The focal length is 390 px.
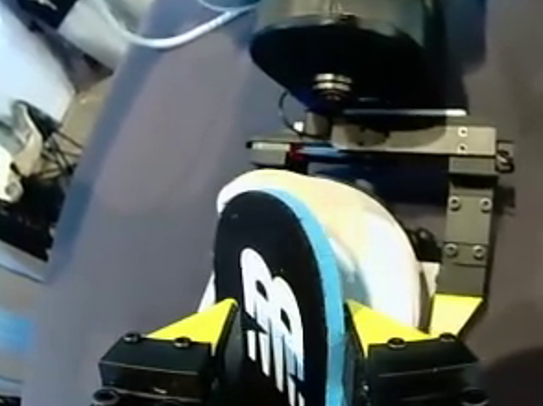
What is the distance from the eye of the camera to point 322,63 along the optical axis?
13.2cm

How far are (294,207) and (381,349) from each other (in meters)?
0.045

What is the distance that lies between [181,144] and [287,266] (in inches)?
10.96

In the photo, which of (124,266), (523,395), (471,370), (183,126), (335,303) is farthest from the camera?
(183,126)

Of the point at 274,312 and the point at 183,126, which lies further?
the point at 183,126

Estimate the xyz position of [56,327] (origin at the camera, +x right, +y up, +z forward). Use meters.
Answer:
(-0.235, -0.142, 0.365)

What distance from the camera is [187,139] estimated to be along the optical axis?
1.180ft

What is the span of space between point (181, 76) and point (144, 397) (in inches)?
15.51

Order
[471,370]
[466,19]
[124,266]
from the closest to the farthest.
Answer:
1. [471,370]
2. [466,19]
3. [124,266]

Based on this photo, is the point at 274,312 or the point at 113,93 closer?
the point at 274,312

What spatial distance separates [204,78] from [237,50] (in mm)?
46

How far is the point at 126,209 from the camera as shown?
371 mm

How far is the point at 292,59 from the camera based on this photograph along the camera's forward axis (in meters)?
0.134

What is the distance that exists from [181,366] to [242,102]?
0.282 meters

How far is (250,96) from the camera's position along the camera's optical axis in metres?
0.333

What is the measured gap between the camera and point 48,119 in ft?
6.078

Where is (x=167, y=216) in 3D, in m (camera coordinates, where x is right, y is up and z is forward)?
(-0.090, -0.013, 0.330)

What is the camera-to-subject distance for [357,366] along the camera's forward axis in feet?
0.305

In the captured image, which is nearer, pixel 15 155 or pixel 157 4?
pixel 157 4

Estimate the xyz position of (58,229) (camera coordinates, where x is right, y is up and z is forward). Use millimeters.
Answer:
(-271, -40, 443)

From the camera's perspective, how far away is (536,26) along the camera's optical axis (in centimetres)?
20.3

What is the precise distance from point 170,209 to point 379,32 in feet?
0.850

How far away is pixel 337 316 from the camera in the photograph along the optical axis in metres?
0.099
